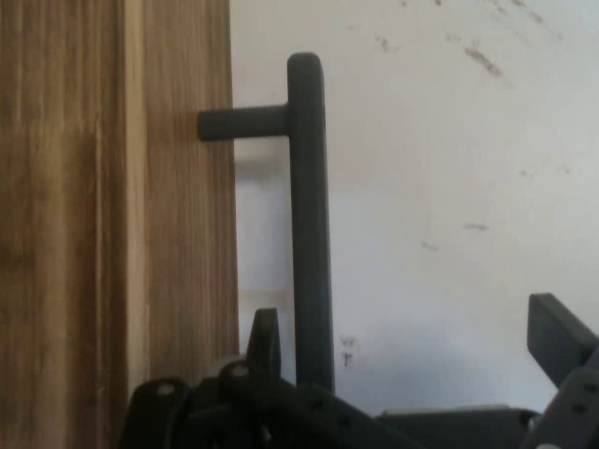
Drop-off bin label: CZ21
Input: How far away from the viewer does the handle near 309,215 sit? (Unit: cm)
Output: Approx. 23.7cm
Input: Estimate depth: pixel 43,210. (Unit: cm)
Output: Approx. 18.2cm
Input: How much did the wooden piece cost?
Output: The photo can't show that.
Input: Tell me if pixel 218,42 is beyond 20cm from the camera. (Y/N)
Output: Y
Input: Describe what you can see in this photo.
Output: A dark bar-shaped handle is attached to a brown wooden surface on the left. Behind it is a pale surface with scattered brownish marks. Black gripper parts show along the bottom and at the right edge.
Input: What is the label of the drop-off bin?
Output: The drop-off bin's label is CZ21.
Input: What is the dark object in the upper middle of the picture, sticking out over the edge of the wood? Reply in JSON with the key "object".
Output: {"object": "bar handle"}
